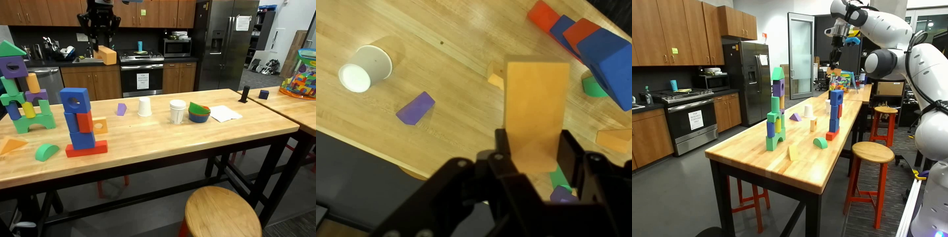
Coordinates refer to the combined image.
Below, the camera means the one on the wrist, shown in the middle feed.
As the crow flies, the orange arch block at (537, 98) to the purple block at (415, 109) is 45.5 centimeters.
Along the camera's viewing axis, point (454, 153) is 68.0 centimeters out.
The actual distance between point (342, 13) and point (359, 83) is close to 14.6 centimeters.
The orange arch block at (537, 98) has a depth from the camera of 15.3 centimeters.
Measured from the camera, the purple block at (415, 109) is 57.3 centimeters away.
